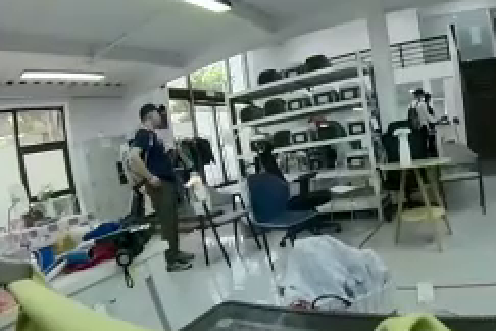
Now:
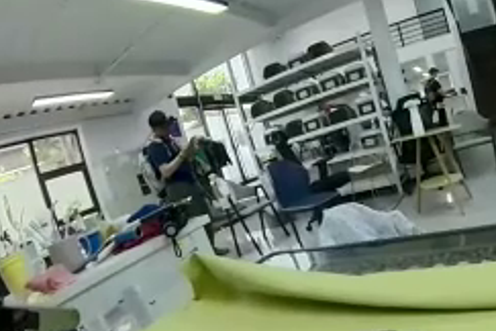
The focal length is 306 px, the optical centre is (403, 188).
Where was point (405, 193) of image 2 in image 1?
[385, 218]
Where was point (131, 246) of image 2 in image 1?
[83, 267]
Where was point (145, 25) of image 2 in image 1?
[145, 13]
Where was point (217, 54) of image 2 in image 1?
[215, 51]
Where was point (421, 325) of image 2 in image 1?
out of view
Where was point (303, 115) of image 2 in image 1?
[292, 126]
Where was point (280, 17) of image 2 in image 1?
[283, 24]
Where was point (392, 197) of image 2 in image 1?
[372, 221]
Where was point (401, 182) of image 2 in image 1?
[382, 207]
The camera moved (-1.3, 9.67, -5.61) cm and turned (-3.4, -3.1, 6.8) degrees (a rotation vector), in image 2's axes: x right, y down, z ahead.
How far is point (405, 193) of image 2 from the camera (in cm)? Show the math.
In image 1: (385, 218)
Lens distortion: small
With the camera's turn undone = (385, 218) rotated by (3.4, 3.1, -6.8) degrees = (404, 201)
Shift in y = 201 - 193 = 8 px, too small to triangulate
Depth ≈ 355.1 cm
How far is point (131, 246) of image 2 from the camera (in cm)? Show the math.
In image 1: (83, 267)
Lens distortion: too large to triangulate
Depth ≈ 65.5 cm
